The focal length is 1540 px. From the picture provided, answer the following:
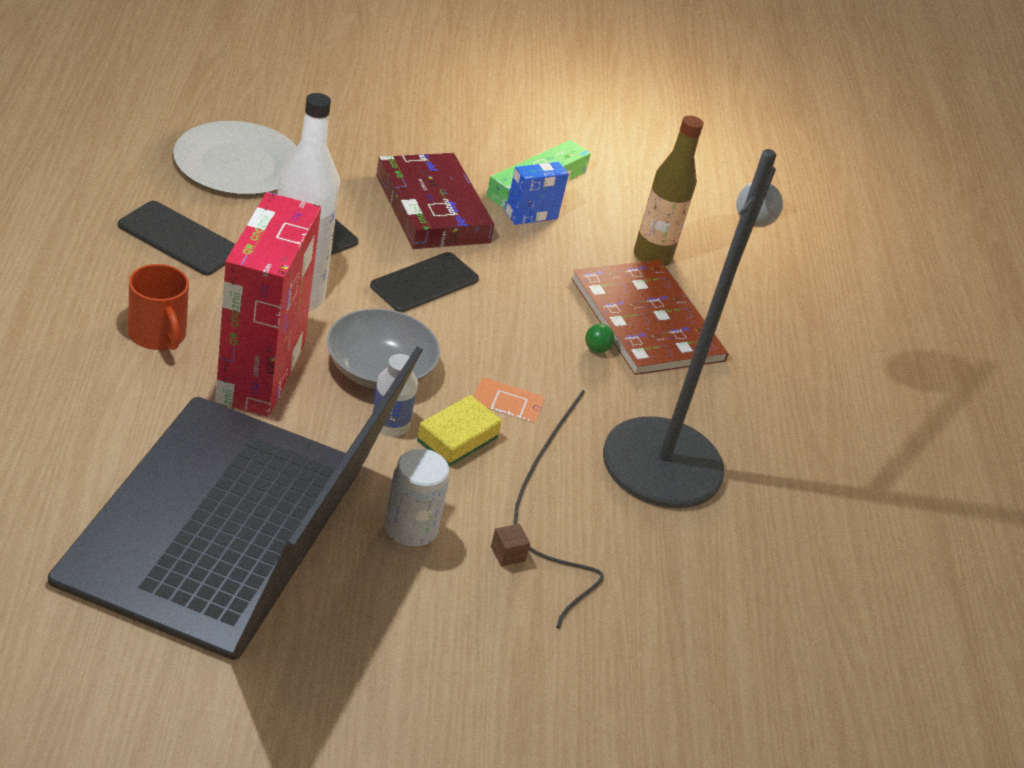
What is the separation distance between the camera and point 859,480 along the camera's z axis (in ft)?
6.480

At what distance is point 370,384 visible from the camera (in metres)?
1.895

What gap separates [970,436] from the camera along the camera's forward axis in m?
2.083

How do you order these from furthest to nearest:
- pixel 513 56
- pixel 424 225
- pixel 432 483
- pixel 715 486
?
1. pixel 513 56
2. pixel 424 225
3. pixel 715 486
4. pixel 432 483

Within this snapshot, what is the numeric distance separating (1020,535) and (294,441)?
920mm

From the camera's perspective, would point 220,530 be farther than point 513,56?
No

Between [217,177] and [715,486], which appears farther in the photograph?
[217,177]

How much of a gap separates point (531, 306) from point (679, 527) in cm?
42.6

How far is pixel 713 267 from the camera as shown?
7.447 feet

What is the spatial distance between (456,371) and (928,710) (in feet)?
2.340

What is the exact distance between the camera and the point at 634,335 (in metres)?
2.089

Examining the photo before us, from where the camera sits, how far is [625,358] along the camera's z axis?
2.072 metres

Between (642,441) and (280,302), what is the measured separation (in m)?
0.494

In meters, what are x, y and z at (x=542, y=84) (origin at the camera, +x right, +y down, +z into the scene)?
(0.051, -0.501, 2.576)

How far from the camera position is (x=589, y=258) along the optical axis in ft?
7.318

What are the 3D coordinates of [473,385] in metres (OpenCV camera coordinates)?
(-0.049, 0.002, 1.977)

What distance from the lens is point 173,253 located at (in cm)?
205.4
